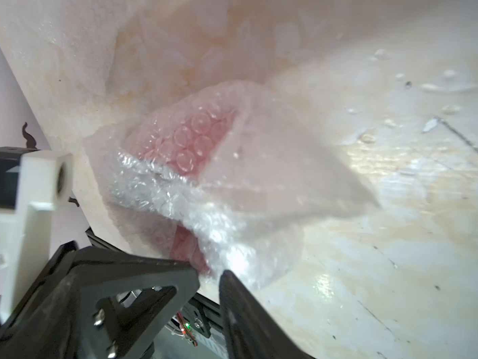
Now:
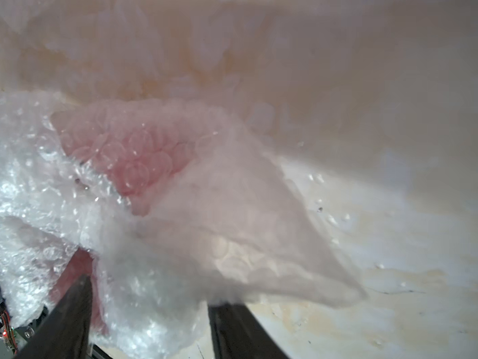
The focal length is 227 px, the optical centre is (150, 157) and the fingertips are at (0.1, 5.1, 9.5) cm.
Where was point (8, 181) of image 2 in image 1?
[116, 187]
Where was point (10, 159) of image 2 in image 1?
[111, 173]
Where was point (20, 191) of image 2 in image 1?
[124, 192]
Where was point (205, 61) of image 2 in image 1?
[217, 28]
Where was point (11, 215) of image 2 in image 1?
[126, 208]
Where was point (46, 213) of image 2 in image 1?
[144, 202]
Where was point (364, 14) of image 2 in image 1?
out of view
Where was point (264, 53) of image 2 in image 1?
out of view
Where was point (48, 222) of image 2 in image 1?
[148, 207]
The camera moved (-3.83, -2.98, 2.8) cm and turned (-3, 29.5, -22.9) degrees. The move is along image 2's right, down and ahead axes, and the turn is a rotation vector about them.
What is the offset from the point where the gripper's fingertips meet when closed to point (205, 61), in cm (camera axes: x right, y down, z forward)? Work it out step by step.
In image 1: (217, 28)
Lens distortion: small
With the camera's turn undone = (217, 28) rotated by (3, -29.5, 22.9) degrees = (147, 34)
Parallax in x = 147 − 205 = -58 px
Pixels from centre = 147 − 150 = -3 px
Depth = (focal length × move right − pixels from centre × move ahead) ÷ parallax = (227 × (-3.83) − (-3) × 2.8) ÷ (-58) = (-869.41 − (-8.4)) ÷ (-58) = -861.01 ÷ (-58) = 14.8 cm
Right of the camera ≈ 3.6 cm
Down from the camera ≈ -5.9 cm
Offset = (right, down, depth) − fingertips = (3.6, -5.9, 14.8) − (0.1, 5.1, 9.5) = (3.5, -11.0, 5.3) cm
Would the fingertips close on that exact spot? no
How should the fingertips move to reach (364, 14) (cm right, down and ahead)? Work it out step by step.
In image 1: out of view, so can't triangulate
Depth ≈ 10.3 cm
Right of the camera ≈ 9.8 cm
Down from the camera ≈ -6.1 cm
Offset = (right, down, depth) − fingertips = (9.8, -6.1, 10.3) − (0.1, 5.1, 9.5) = (9.7, -11.2, 0.8) cm
Would the fingertips close on that exact spot? no
